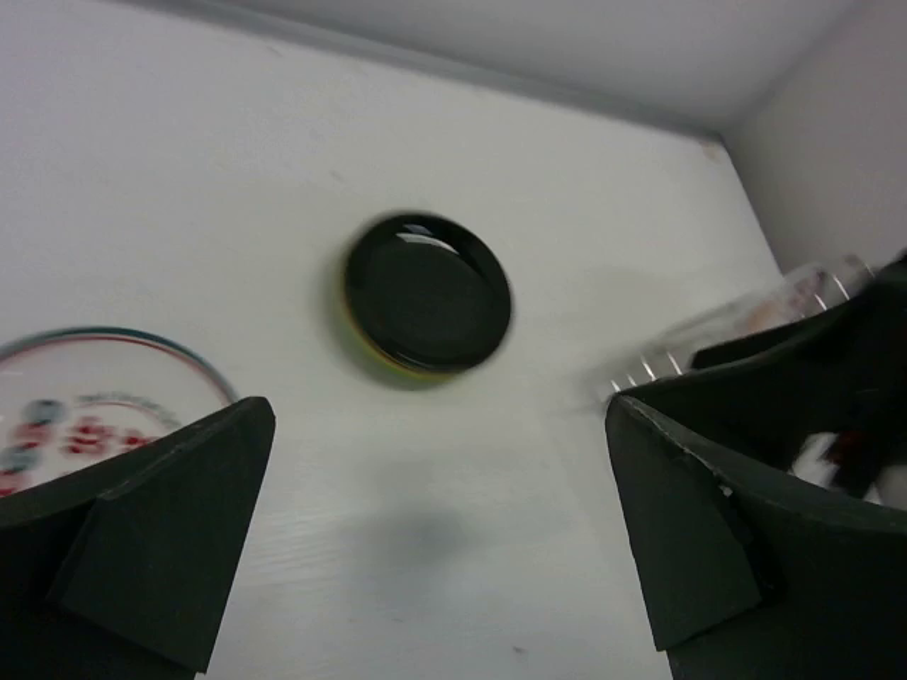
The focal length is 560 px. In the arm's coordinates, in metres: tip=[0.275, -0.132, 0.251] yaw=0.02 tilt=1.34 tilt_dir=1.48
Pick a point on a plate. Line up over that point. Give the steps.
Plate: at (89, 395)
Going straight down, the gripper lands at: (287, 522)
Offset right in the picture: about -0.129 m
Offset up in the picture: about 0.068 m
Picture right, in the arm's axes = (cos(yaw), sin(yaw)) = (cos(0.02), sin(0.02)) = (1.000, 0.020)
Picture up, in the arm's axes = (-sin(yaw), cos(yaw)) = (-0.020, 1.000)
Move = offset right * picture right + offset up * picture up = -0.129 * (1.000, 0.020) + 0.068 * (-0.020, 1.000) = (-0.130, 0.065) m
Target = tip + move = (0.275, -0.132) + (-0.130, 0.065) = (0.145, -0.067) m
Length of the move = sqrt((-0.130)^2 + 0.065^2) = 0.145 m
Lined up to begin with (within 0.02 m)? 0.145 >= 0.02, so no
